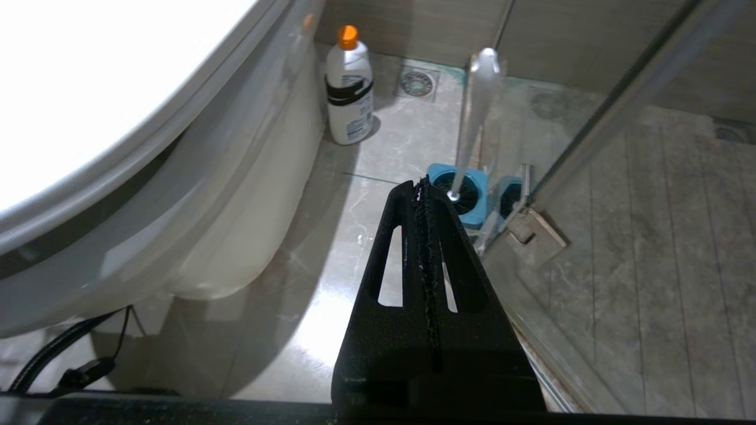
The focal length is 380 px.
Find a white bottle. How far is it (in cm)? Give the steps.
Location: (350, 88)
Opposite edges: (325, 87), (373, 82)
Size in pixels = sqrt((373 - 325)^2 + (87 - 82)^2) = 48 px
Actual size ≈ 8.6 cm
Depth = focal length * actual size / size in pixels = 380 * 8.6 / 48 = 68.1 cm
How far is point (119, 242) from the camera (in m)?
0.295
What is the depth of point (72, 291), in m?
0.282
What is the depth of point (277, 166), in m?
0.592
